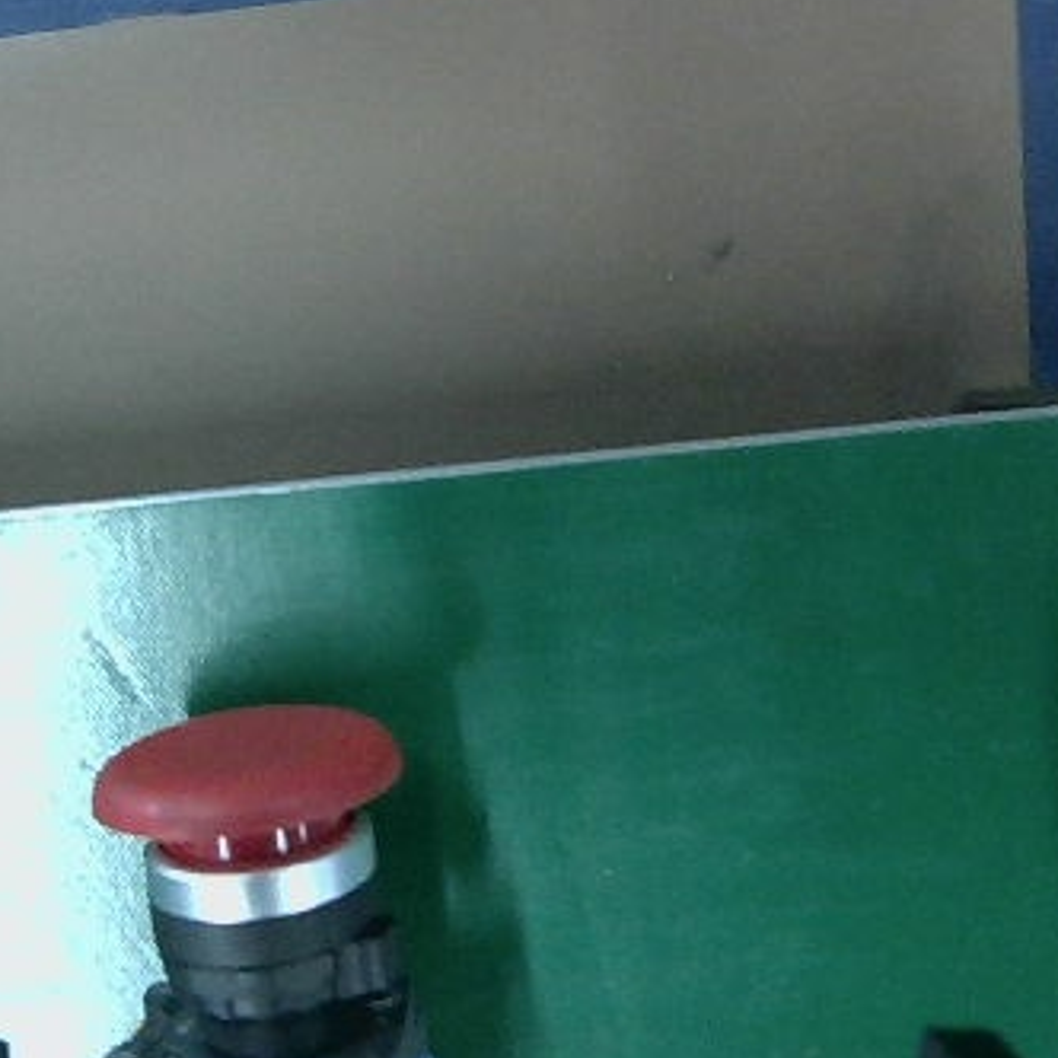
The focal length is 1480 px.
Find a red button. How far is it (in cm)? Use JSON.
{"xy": [253, 788], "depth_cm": 18.4}
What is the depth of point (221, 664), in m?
0.21
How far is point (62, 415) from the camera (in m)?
0.28
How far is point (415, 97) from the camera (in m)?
0.27
